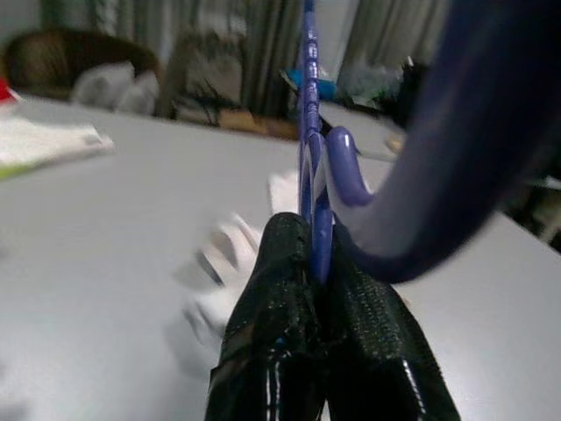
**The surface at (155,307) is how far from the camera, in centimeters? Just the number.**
29.1

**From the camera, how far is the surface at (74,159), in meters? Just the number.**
0.510

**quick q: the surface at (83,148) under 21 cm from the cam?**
Nope.

